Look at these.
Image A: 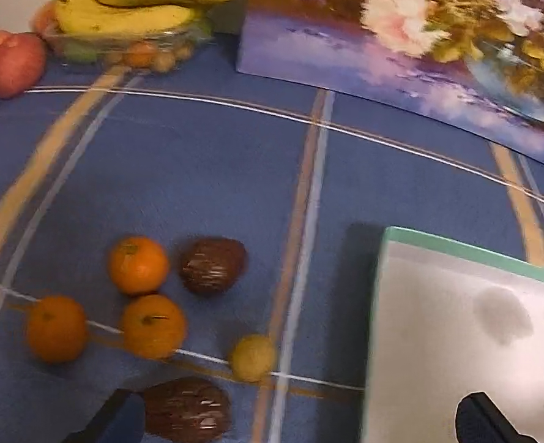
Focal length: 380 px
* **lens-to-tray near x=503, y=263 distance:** 24.4 centimetres
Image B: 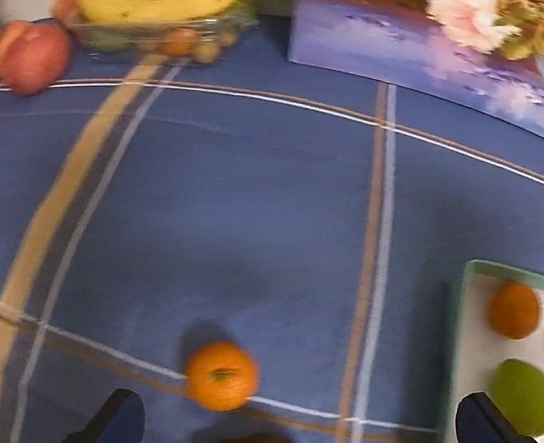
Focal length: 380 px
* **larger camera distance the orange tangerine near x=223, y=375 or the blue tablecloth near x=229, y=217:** the blue tablecloth
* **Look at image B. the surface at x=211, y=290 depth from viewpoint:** 22.0 centimetres
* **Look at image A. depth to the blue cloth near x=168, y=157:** 29.7 centimetres
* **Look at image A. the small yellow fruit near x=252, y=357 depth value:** 19.2 centimetres
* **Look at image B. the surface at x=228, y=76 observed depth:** 32.9 centimetres
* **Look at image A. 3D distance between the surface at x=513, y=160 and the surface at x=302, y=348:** 33.7 centimetres
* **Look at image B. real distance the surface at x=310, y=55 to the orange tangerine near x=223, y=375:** 29.5 centimetres
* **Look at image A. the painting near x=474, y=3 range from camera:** 29.1 centimetres
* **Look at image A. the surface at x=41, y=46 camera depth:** 34.4 centimetres
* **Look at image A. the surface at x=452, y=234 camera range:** 27.9 centimetres
